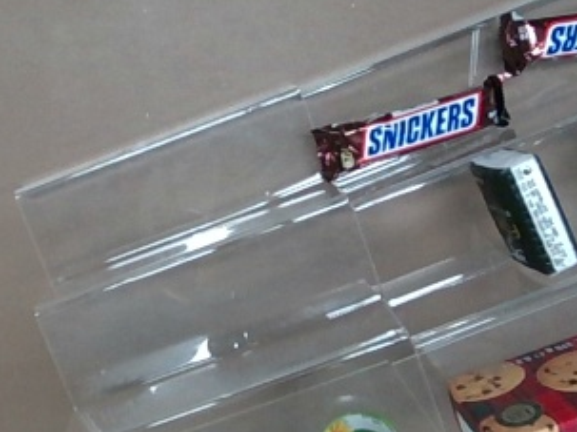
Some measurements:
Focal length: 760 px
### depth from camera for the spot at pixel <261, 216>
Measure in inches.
I'd estimate 22.4 in.

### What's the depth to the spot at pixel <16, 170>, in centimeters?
Roughly 55.4 cm from the viewpoint.

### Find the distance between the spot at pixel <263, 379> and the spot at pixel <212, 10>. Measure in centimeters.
~26.8 cm

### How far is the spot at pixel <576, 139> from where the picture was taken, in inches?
23.1 in, roughly.

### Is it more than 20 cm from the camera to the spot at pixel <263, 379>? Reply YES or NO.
YES

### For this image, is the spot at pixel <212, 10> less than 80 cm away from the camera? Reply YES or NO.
YES

